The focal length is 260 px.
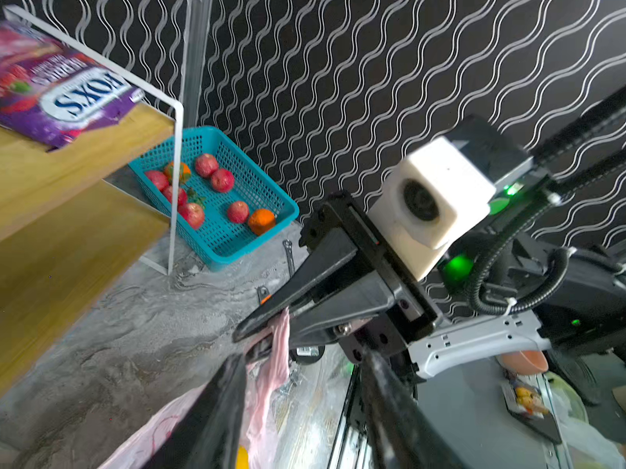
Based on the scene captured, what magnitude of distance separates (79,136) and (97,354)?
13.49 inches

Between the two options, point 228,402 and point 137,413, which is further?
point 137,413

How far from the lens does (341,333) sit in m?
0.172

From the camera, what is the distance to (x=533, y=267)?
0.252 m

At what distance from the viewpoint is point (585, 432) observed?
39.67 inches

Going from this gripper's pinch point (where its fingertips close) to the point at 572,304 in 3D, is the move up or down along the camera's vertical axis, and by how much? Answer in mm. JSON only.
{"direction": "down", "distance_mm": 30}

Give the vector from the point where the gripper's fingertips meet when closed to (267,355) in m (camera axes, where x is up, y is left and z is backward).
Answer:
(-0.011, 0.020, -0.039)

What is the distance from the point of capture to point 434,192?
10.4cm

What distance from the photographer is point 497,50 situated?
43.6cm

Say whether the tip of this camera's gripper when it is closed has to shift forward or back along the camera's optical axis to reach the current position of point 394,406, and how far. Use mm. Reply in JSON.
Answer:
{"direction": "back", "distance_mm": 27}

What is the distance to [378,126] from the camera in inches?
22.86

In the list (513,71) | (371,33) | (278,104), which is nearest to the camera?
(513,71)

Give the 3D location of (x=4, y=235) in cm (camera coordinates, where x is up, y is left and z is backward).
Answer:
(-0.1, 21.0, -17.2)

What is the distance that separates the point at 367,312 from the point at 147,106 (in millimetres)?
324

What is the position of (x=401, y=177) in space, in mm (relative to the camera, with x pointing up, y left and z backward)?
(24, -39, -117)

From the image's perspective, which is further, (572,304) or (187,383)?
(187,383)

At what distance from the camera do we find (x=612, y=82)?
40.6 centimetres

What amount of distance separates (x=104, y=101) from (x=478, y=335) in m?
0.559

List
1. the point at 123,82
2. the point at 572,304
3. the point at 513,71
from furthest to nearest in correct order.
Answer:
1. the point at 513,71
2. the point at 572,304
3. the point at 123,82

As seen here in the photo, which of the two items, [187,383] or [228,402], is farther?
[187,383]

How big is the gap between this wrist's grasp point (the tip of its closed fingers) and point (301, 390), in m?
0.481

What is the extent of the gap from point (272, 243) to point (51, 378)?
0.451 meters

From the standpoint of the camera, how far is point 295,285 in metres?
0.143

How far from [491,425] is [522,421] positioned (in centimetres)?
10.7

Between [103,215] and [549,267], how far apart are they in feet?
1.816

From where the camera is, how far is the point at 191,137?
668 mm

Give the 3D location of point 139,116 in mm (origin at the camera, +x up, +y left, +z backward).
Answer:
(124, 195, -282)
